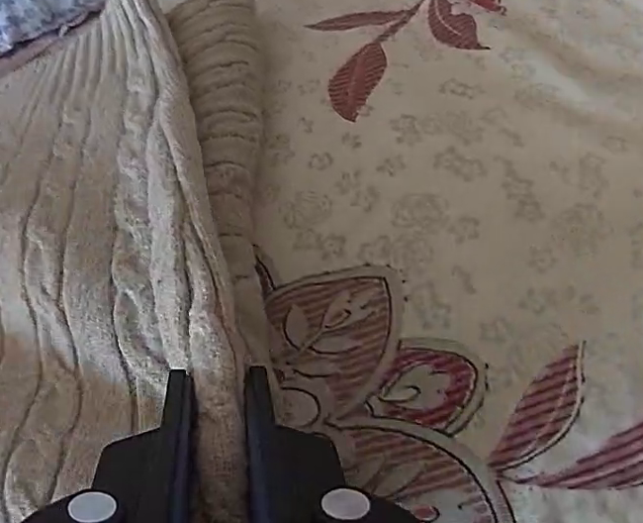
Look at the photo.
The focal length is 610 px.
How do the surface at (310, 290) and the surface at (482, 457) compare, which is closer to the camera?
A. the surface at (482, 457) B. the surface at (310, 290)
A

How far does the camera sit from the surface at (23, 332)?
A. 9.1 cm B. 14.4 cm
B

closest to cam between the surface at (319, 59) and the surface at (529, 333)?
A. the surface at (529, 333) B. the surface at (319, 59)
A

